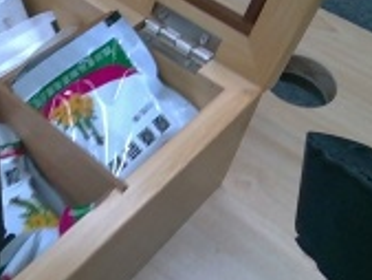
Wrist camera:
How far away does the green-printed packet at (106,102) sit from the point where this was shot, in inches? About 8.4 inches
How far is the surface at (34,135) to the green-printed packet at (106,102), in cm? About 3.9 centimeters
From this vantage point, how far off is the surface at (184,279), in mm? About 232 millimeters
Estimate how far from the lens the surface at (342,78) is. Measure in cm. About 34.1 centimeters
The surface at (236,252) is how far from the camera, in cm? About 24.6 centimeters
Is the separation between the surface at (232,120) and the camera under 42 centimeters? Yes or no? Yes
